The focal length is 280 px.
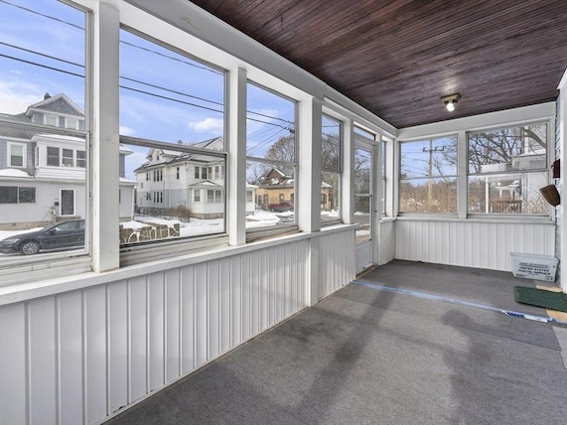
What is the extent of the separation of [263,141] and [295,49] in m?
0.89

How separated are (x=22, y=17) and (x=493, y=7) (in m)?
2.98

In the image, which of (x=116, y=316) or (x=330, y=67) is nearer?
(x=116, y=316)

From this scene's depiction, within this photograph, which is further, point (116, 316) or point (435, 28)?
point (435, 28)

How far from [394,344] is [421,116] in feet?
12.7

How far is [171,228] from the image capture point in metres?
2.09

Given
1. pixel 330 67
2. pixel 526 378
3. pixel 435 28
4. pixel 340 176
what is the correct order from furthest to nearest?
1. pixel 340 176
2. pixel 330 67
3. pixel 435 28
4. pixel 526 378

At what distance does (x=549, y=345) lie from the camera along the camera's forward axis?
2.38 m

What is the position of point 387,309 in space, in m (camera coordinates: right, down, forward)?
(1.16, 1.08, 3.15)

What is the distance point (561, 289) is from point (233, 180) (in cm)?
444

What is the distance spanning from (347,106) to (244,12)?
2.06 m

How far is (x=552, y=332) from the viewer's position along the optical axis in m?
2.60

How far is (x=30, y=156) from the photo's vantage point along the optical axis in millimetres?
1442

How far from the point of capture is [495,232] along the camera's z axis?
186 inches

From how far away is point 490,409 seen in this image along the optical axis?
5.52ft

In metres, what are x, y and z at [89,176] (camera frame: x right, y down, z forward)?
(-1.11, -0.21, 1.61)

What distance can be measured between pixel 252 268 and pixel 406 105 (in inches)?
134

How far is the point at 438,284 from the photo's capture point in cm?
403

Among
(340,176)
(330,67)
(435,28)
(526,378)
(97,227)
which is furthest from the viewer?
(340,176)

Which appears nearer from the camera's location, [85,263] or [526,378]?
[85,263]

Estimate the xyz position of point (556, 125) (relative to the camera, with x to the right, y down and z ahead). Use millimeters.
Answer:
(3931, -1251, 4051)

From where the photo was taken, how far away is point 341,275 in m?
3.92

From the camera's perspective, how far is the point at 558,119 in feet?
12.9
